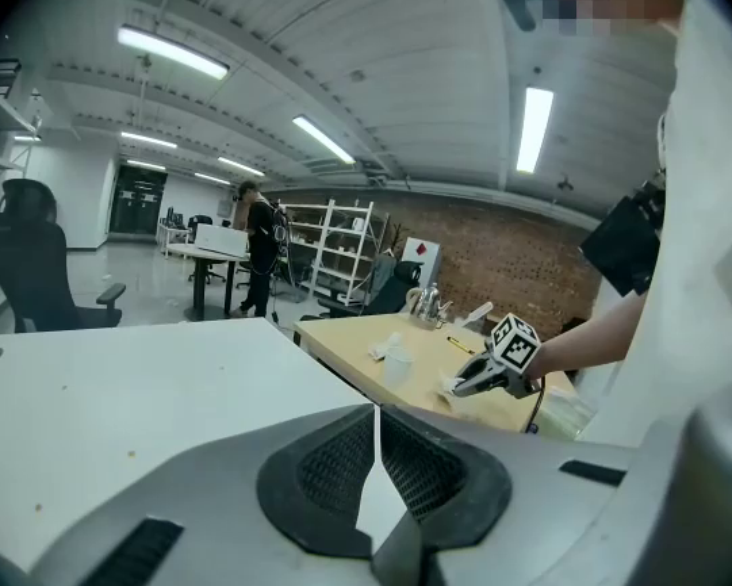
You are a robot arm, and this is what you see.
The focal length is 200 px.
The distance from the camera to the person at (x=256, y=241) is 1.94 m.
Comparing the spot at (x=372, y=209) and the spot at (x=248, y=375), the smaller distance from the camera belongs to the spot at (x=248, y=375).
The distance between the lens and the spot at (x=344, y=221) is 4.09 m.
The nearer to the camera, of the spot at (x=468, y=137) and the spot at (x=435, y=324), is the spot at (x=435, y=324).
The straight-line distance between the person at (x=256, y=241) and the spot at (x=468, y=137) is 2.83 m.
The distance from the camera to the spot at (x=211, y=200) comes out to 4.64 m.
